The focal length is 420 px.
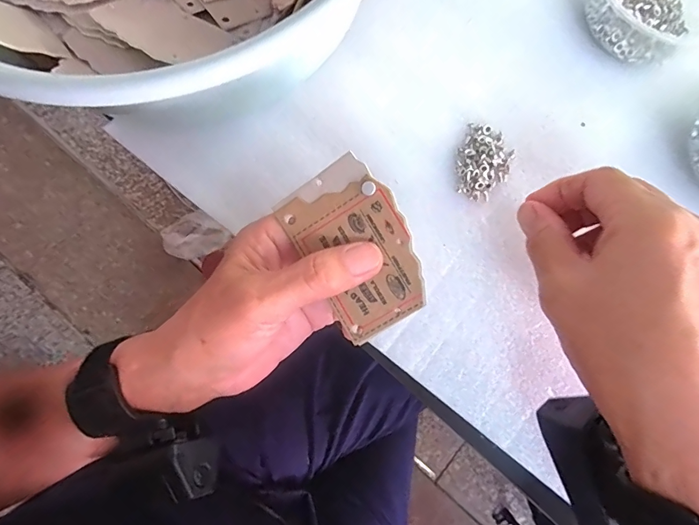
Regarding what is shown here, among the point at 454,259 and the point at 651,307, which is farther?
the point at 454,259

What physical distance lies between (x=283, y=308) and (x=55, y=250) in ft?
3.583

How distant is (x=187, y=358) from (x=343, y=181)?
115 millimetres

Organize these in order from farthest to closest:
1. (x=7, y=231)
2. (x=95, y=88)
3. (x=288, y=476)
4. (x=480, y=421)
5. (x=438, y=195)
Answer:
(x=7, y=231) > (x=288, y=476) > (x=438, y=195) > (x=480, y=421) > (x=95, y=88)

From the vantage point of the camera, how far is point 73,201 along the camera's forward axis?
3.580ft

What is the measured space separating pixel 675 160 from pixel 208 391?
1.081 feet

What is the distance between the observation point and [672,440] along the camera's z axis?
14.8 centimetres

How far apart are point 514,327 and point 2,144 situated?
1.380 m

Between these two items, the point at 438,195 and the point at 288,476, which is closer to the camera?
the point at 438,195

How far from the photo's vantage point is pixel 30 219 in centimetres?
108.3

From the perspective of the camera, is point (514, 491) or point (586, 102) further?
point (514, 491)

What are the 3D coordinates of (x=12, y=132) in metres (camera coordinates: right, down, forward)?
(-0.912, -0.350, 1.128)

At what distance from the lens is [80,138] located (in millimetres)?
1118

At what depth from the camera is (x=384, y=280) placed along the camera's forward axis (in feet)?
0.684

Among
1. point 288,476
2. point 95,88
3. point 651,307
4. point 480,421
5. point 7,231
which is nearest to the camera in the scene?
point 651,307

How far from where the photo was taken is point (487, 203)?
10.87 inches

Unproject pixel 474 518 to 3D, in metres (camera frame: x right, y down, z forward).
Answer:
(0.277, 0.567, 0.925)

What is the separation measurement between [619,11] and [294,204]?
26.7 centimetres

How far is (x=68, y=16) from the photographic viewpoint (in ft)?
0.830

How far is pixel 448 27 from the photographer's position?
0.293m

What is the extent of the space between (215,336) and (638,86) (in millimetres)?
324

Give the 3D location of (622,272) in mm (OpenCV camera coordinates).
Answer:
(110, 4, 169)

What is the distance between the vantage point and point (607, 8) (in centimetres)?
28.8
